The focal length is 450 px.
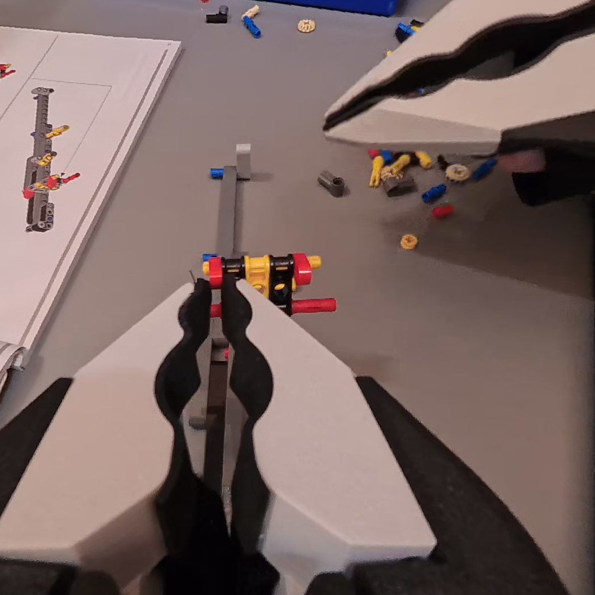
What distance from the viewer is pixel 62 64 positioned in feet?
1.061

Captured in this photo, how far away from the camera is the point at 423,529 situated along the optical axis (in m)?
0.068

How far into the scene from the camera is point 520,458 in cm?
20.1

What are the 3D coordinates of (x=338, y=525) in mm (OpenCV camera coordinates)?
(5, 34, 66)

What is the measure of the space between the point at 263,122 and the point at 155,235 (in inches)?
4.44

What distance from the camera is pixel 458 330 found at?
0.764 feet

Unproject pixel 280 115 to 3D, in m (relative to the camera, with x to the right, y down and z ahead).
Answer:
(-0.016, -0.117, 0.313)

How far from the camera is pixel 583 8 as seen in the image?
0.589ft

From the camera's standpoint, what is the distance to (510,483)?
19.4 cm

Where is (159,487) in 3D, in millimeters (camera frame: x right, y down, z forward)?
(-22, 30, 67)

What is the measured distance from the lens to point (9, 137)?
0.279 meters

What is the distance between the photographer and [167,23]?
36.5cm

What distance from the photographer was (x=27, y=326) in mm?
204
